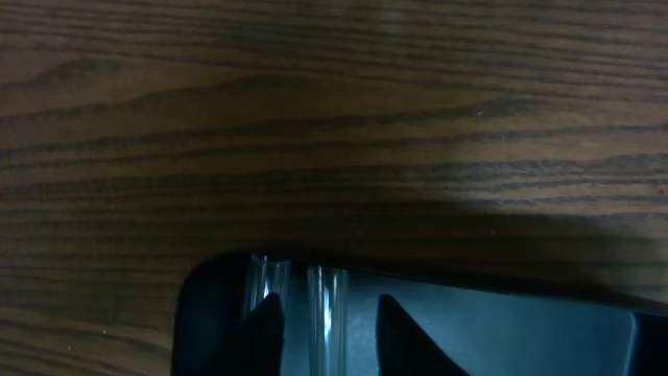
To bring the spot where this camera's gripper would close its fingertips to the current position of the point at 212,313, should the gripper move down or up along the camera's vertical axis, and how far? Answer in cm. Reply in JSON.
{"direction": "down", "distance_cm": 2.2}

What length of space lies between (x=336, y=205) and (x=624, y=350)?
0.438 feet

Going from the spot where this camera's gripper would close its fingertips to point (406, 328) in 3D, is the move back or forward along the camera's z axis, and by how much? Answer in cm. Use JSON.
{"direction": "back", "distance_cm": 2.1}

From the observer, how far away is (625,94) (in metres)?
0.139

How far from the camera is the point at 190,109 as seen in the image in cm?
15.2

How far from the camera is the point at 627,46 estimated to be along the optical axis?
138mm

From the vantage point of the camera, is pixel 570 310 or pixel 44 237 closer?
pixel 570 310

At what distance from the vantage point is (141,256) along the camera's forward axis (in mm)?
157

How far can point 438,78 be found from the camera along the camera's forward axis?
14.4cm

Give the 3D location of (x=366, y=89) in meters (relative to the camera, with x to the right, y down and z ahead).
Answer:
(0.017, -0.043, 0.146)

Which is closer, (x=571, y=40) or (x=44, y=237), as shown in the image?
(x=571, y=40)

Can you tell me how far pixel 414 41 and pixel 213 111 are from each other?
9.3cm

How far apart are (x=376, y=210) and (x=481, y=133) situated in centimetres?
5.5

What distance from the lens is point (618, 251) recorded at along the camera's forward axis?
141 millimetres

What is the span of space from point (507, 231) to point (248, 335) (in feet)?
0.386

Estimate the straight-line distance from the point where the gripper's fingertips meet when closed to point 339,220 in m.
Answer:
0.056

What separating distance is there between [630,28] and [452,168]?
91mm

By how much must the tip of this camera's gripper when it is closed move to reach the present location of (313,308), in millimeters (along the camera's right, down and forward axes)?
(-6, 16, 51)

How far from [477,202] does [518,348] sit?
0.065 metres

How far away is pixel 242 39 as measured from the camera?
0.149 metres

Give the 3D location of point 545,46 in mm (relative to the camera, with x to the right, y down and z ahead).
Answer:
(91, -60, 140)

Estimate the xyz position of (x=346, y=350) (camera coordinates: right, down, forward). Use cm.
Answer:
(0.8, 7.1, 14.8)

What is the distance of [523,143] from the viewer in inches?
5.59

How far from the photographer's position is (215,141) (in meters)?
0.152
